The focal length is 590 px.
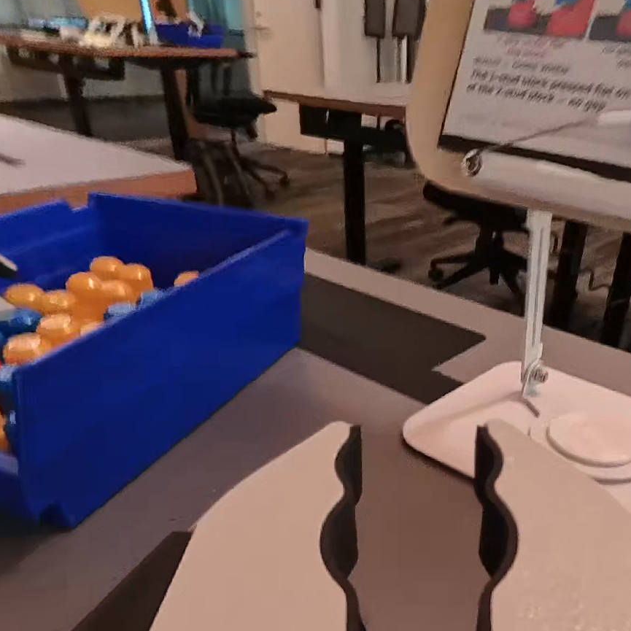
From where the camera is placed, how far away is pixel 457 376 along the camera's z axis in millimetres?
472

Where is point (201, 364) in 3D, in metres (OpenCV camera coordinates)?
(-0.070, 0.038, 0.407)

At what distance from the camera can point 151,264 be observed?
1.929 ft

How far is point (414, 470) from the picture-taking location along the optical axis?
357 millimetres

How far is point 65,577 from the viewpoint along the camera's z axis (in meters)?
0.29

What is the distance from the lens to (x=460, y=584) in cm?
26.6

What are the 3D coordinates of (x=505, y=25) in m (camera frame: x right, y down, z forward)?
(0.109, -0.151, 0.359)

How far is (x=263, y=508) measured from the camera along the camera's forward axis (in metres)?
0.10

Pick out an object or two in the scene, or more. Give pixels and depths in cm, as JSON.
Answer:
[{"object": "white stand", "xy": [597, 449], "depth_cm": 34.6}]

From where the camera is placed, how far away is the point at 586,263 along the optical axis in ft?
10.16

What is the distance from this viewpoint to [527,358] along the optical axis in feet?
1.36
